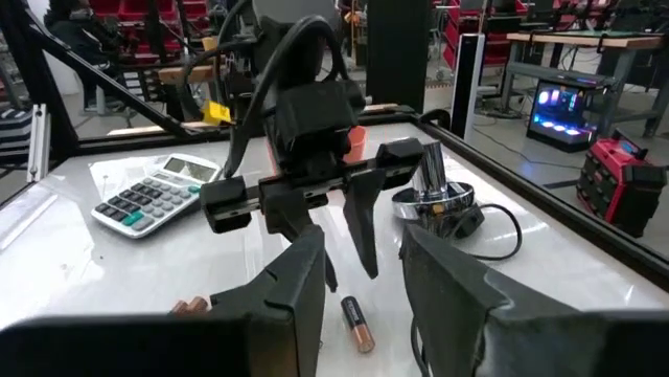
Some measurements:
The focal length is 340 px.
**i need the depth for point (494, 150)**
Approximately 2.92 m.

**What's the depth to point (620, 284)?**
Approximately 0.32 m.

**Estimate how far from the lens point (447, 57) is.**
Approximately 4.72 m.

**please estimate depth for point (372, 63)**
Approximately 2.99 m.

